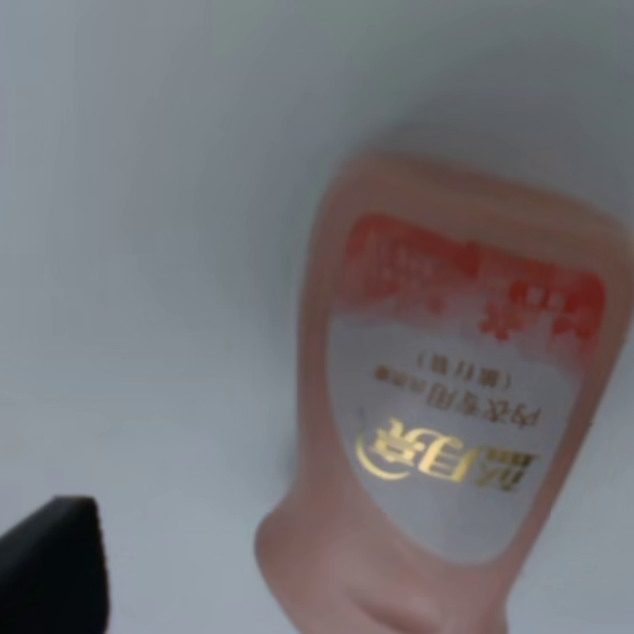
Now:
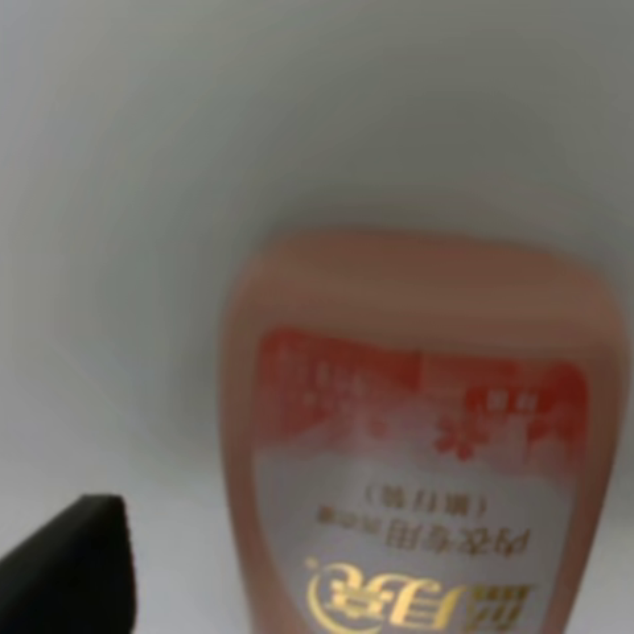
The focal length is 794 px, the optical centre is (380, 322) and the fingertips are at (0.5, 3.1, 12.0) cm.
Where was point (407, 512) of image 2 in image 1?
[448, 378]
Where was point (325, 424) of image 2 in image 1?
[396, 297]
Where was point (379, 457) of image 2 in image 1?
[434, 330]
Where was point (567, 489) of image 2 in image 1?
[575, 379]
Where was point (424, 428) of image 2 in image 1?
[473, 311]
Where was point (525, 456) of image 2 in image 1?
[547, 346]
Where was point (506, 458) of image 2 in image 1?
[533, 346]
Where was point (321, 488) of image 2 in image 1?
[382, 350]
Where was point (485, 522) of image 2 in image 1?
[507, 396]
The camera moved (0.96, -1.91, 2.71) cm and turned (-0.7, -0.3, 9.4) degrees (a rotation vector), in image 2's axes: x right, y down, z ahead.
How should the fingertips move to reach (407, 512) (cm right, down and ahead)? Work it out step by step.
Match in image 1: (448, 378)
Lens distortion: small
Without the rotation = (448, 378) rotated by (0.7, 0.3, -9.4) degrees = (460, 356)
Disparity in y = 356 - 512 = -156 px
Pixels from centre = 356 - 322 = 34 px
Depth = (focal length * move down - pixels from centre * move ahead) / disparity = (794 * (-1.91) - 34 * 2.71) / (-156) = (-1516.54 - 92.14) / (-156) = -1608.68 / (-156) = 10.3 cm
Right of the camera = (x - centre x) * depth / focal length = (407 - 380) * 10.3 / 794 = 0.4 cm
Down from the camera = (y - centre y) * depth / focal length = (512 - 322) * 10.3 / 794 = 2.5 cm
Offset = (right, down, depth) - fingertips = (0.4, 2.5, 10.3) - (0.5, 3.1, 12.0) = (-0.1, -0.6, -1.7) cm
Between the fingers? maybe
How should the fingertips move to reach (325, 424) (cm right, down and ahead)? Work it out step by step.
Match in image 1: (396, 297)
Lens distortion: small
Without the rotation = (396, 297) rotated by (0.7, 0.3, -9.4) degrees = (395, 285)
Disparity in y = 285 - 424 = -139 px
Pixels from centre = 285 - 322 = -37 px
Depth = (focal length * move down - pixels from centre * move ahead) / disparity = (794 * (-1.91) - (-37) * 2.71) / (-139) = (-1516.54 - (-100.27)) / (-139) = -1416.27 / (-139) = 10.2 cm
Right of the camera = (x - centre x) * depth / focal length = (325 - 380) * 10.2 / 794 = -0.7 cm
Down from the camera = (y - centre y) * depth / focal length = (424 - 322) * 10.2 / 794 = 1.3 cm
Offset = (right, down, depth) - fingertips = (-0.7, 1.3, 10.2) - (0.5, 3.1, 12.0) = (-1.2, -1.8, -1.8) cm
Between the fingers? no
